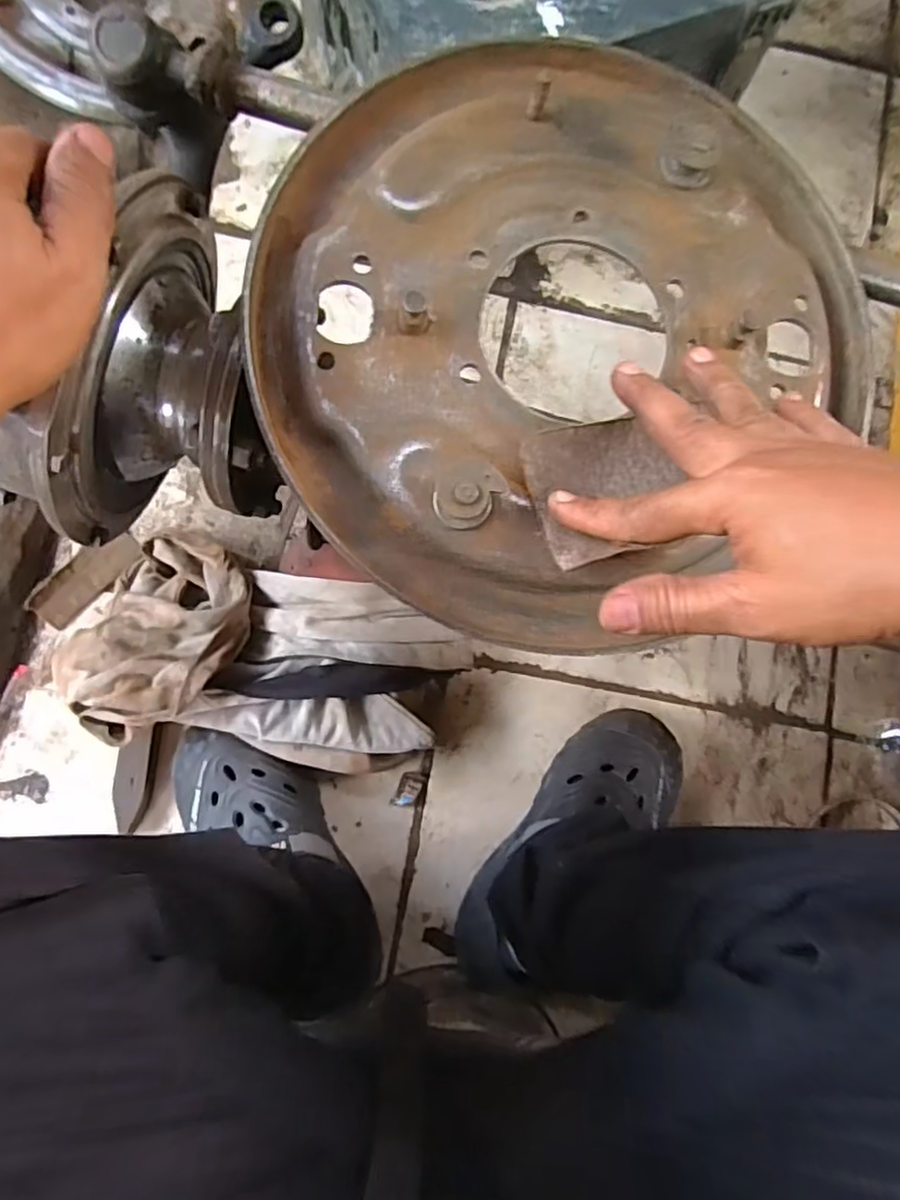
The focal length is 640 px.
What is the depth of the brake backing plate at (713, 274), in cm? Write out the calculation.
Opposite edges: (250, 353), (873, 357)
Actual span ~ 29.6 cm
Apparent span = sqrt((873 - 250)**2 + (357 - 353)**2) = 623 px
Depth = focal length * actual span / apparent span = 640 * 29.6 / 623 = 30.4 cm
